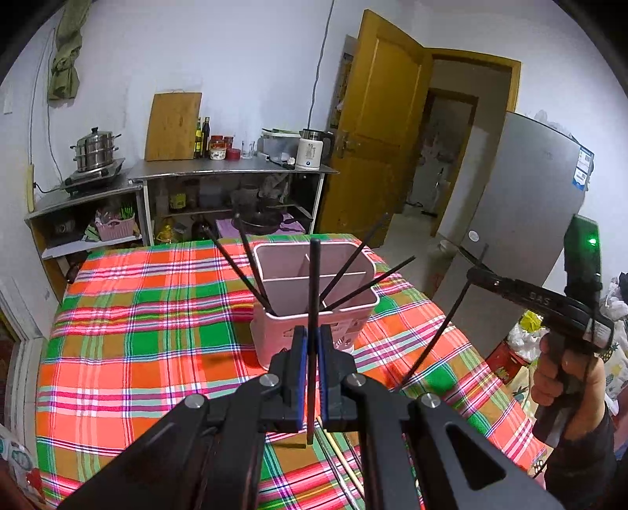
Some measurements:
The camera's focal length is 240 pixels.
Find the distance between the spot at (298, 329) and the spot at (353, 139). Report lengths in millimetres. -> Around 1613 mm.
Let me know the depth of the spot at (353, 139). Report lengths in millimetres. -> Around 1425 mm.
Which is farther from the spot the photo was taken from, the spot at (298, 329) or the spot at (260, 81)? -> The spot at (260, 81).
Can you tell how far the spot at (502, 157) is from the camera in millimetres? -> Around 755 mm.
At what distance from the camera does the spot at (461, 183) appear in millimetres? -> Around 2375 mm.
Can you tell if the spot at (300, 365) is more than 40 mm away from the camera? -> Yes.
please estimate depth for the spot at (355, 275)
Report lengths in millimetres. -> Around 317 mm.
